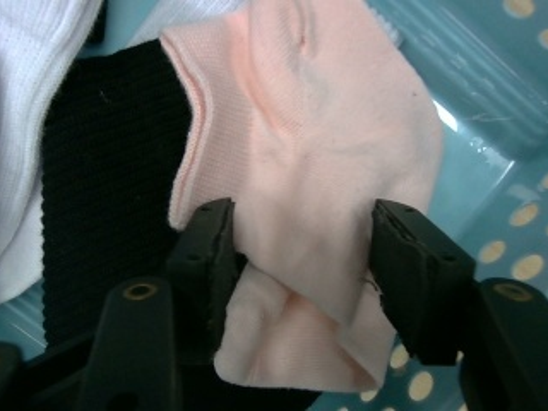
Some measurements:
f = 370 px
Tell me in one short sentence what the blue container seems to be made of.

The blue container seems to be made of plastic.

quick q: the black sock at x=110, y=163 under 50 millimeters from the cam? (Y/N)

N

How far away does the pink sock at x=310, y=146 sit from the point where this was shot? Answer in mm.

102

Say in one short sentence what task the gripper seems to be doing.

The gripper seems to be picking up or putting down a sock.

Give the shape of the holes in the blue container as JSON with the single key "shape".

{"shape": "round"}

